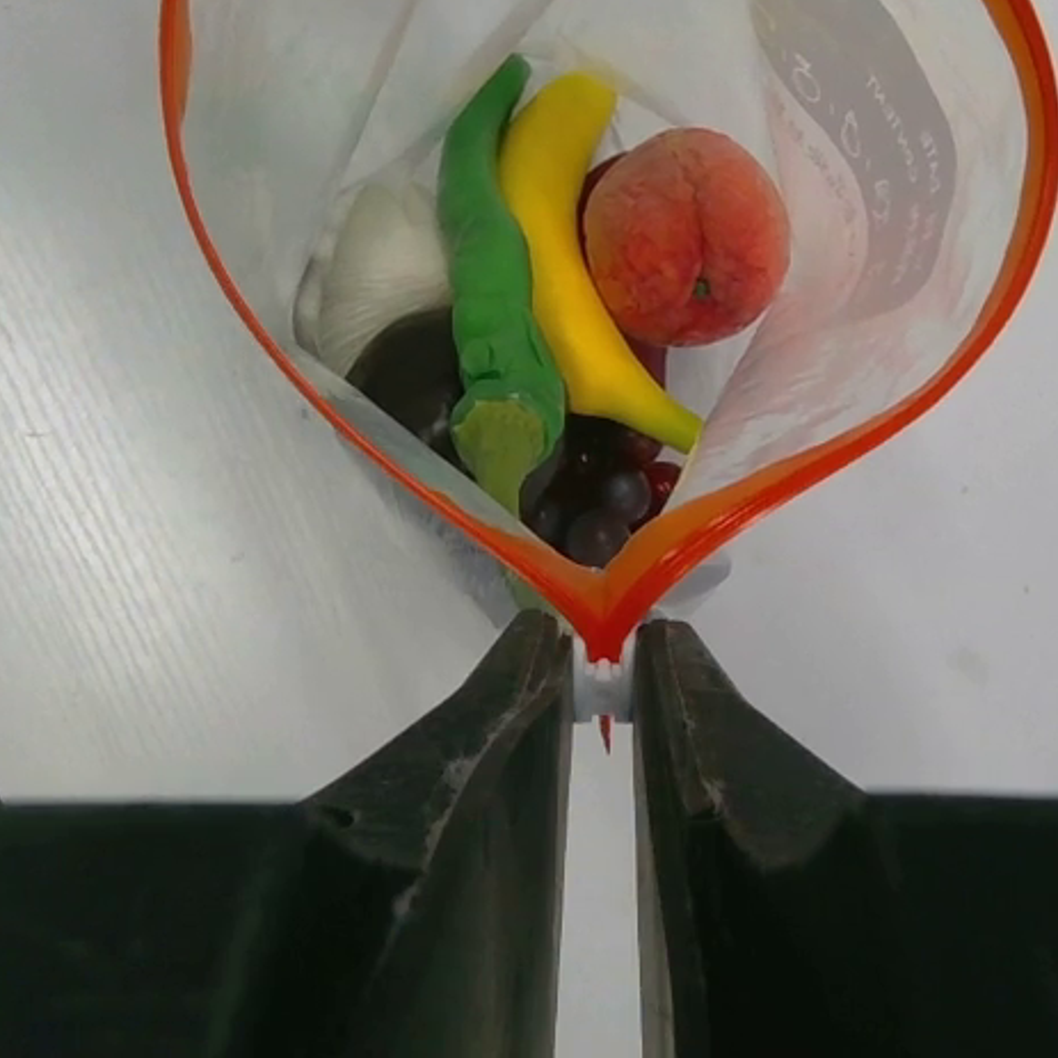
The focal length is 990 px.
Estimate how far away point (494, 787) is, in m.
0.08
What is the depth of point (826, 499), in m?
0.40
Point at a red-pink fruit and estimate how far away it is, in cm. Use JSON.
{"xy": [686, 222], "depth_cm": 28.3}
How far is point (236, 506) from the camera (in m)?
0.35
